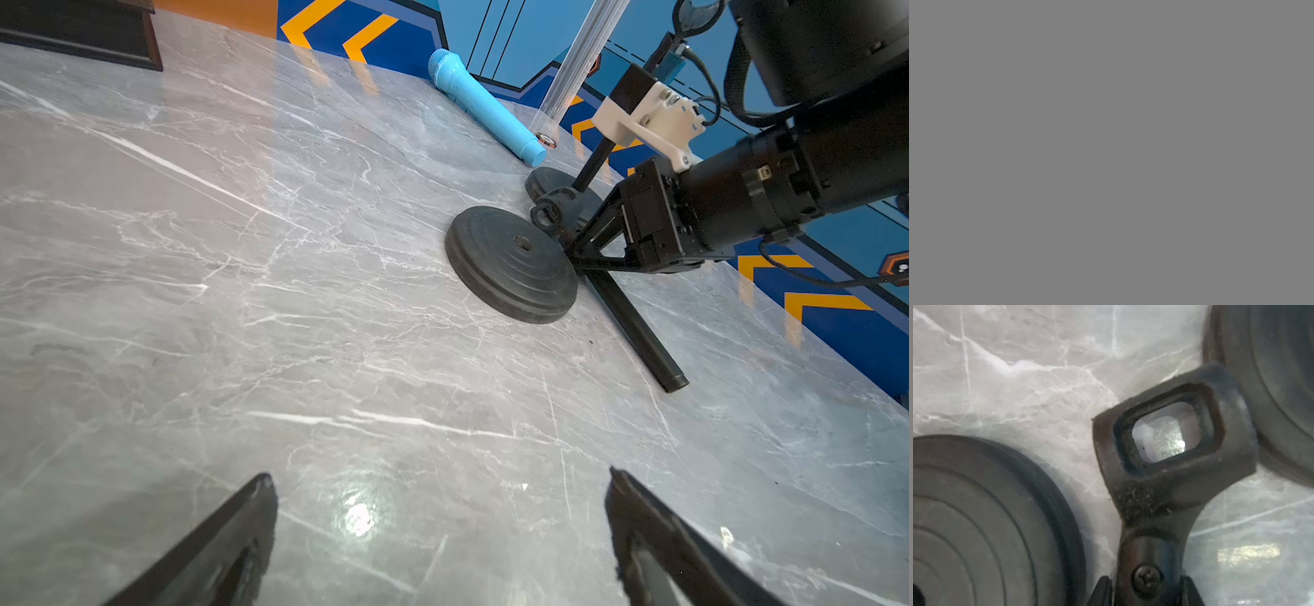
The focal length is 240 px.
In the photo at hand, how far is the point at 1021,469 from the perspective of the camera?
10.0 centimetres

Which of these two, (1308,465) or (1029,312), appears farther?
(1029,312)

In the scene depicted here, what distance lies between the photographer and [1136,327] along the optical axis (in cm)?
10.6

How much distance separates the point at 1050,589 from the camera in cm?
9.1

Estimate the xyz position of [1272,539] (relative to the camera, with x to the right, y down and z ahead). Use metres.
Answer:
(0.067, 0.033, 0.092)

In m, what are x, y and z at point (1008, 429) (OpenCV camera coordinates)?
(-0.046, -0.011, 0.115)

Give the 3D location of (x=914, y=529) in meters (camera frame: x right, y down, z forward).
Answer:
(-0.070, 0.025, 0.097)

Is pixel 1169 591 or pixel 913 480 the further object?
pixel 913 480

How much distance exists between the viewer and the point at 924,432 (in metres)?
0.122

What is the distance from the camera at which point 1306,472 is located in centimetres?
7.9

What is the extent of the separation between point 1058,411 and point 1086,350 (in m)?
0.028

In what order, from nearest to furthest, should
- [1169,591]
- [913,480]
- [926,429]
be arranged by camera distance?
[1169,591]
[913,480]
[926,429]

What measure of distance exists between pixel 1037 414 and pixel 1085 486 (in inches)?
1.45

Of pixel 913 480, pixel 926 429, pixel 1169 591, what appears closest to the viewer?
pixel 1169 591

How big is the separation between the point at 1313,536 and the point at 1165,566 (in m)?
0.068

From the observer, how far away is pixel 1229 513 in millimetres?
96

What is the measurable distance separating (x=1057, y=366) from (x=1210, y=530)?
0.095 meters

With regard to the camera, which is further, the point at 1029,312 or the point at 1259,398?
the point at 1029,312

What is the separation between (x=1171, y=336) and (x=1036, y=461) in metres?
0.078

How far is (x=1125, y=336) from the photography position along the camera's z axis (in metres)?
0.107

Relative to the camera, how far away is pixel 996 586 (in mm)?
91

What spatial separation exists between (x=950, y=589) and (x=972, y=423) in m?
0.063

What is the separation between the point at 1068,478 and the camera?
0.358 feet
